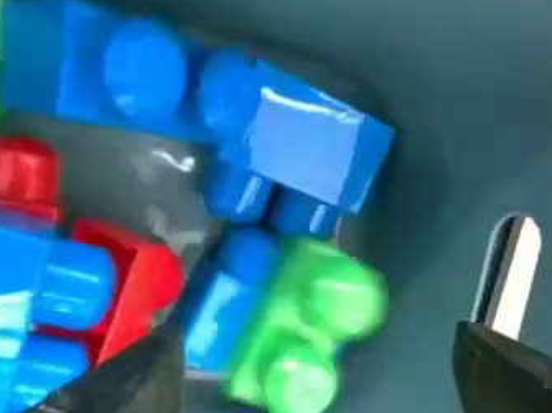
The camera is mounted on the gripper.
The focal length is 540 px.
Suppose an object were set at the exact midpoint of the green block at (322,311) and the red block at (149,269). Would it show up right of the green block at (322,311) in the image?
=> no
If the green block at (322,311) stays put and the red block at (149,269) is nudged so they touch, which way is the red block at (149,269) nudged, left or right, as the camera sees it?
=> right
